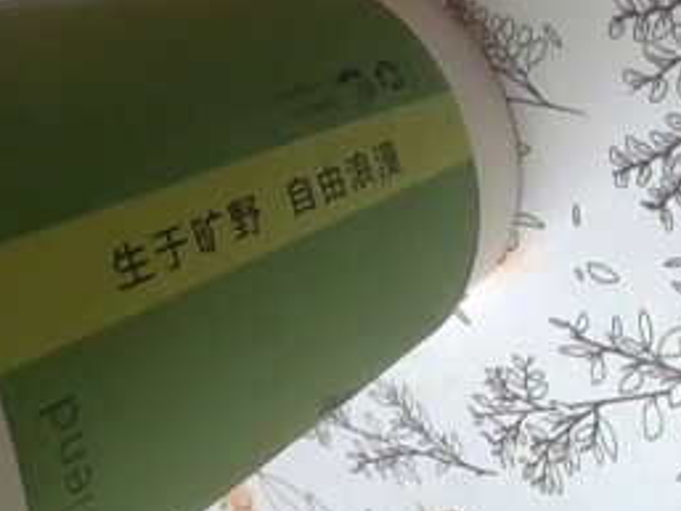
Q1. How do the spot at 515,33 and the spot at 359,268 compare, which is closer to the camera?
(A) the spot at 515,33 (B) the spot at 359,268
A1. B

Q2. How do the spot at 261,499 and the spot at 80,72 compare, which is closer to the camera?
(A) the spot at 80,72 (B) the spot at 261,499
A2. A

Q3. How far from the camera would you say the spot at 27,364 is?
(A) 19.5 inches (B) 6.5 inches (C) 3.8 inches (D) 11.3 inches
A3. C

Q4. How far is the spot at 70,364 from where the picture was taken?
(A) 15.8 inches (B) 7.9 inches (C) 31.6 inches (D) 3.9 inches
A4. D

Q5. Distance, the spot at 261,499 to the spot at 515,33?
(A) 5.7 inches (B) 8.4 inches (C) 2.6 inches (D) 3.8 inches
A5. A

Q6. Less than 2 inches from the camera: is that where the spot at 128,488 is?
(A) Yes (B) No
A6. B

